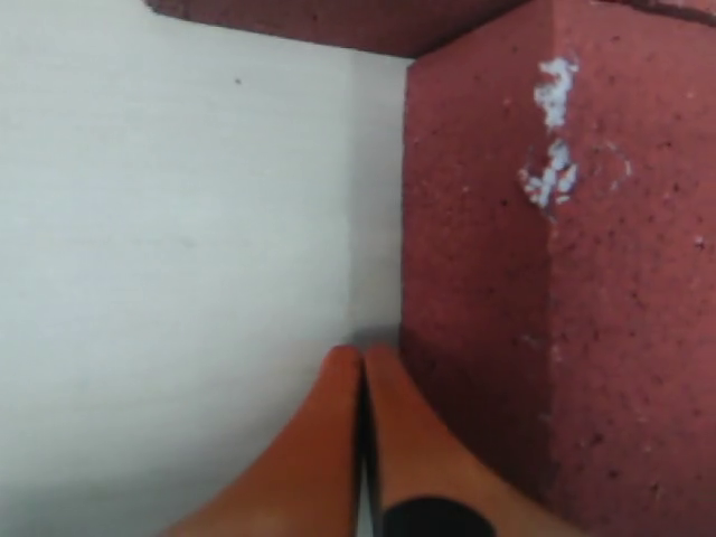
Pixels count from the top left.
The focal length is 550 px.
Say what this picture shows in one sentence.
A close-up of orange gripper fingers near a dark red block with chipped white patches along its edge, on a pale surface.

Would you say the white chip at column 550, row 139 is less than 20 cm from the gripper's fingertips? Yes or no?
Yes

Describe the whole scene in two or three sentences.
A pale, whitish surface fills the left of the view, with a dark red block-like object on the right and another dark red piece along the top. The right-hand object has a speckled surface and white worn patches along its edge. Two orange gripper fingers reach in from the bottom, and the image is somewhat blurry.

